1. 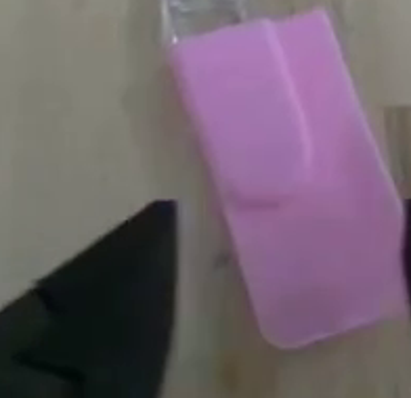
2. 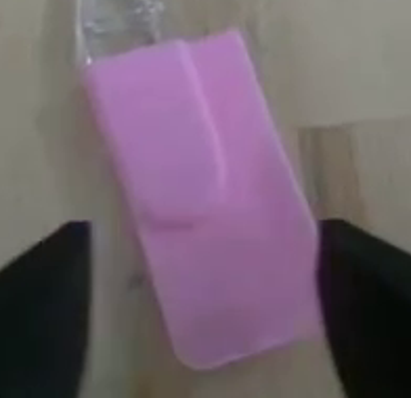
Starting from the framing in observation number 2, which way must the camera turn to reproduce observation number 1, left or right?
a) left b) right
a) left
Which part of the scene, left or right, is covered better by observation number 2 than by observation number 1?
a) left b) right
b) right
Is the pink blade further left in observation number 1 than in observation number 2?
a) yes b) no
b) no
